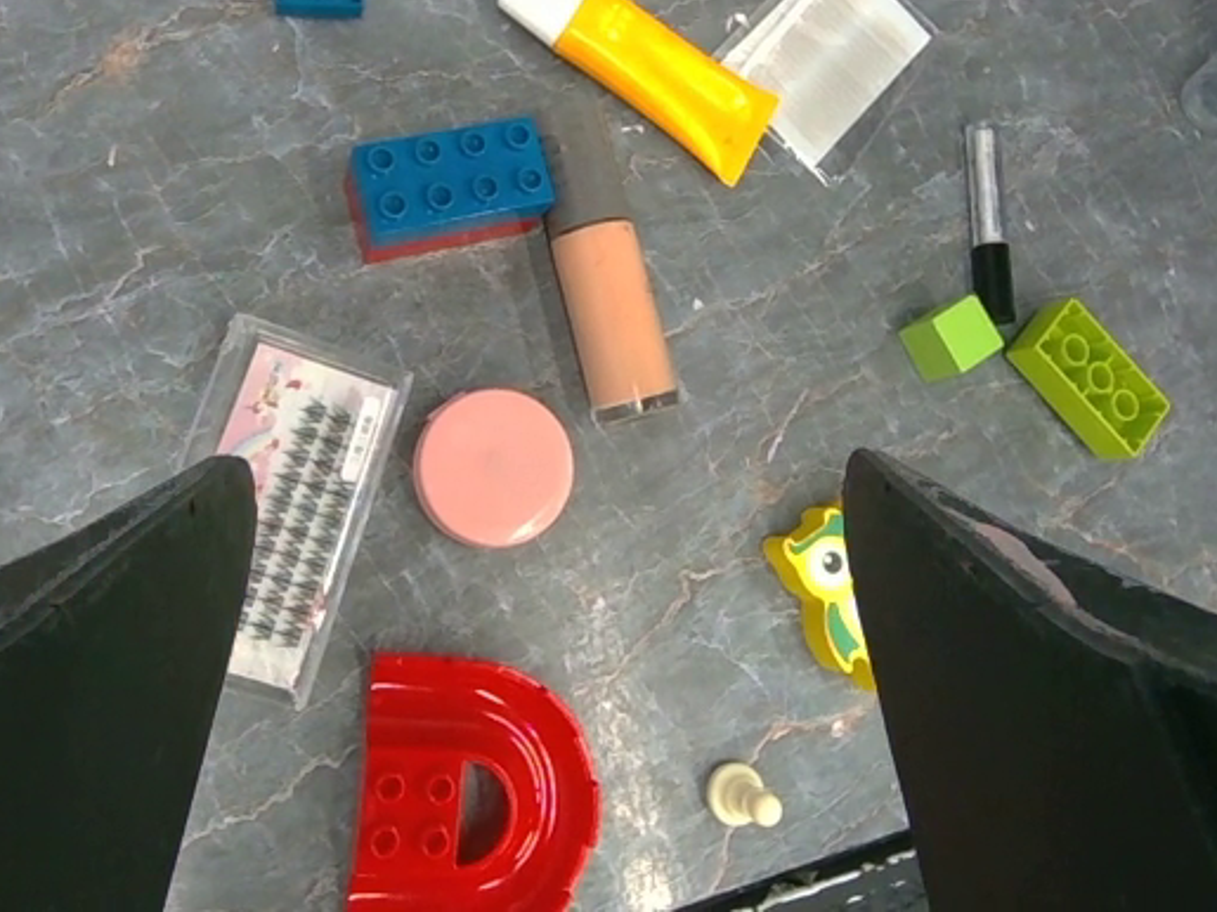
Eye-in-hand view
Q1. If the arm was aimed at the green cube near [955, 339] but stopped at the pink disc, on which side of its target did it miss, right or left?
A1. left

Q2. If the green cube near [955, 339] were pushed a little toward the left edge of the frame, would it get farther from the centre?
A2. no

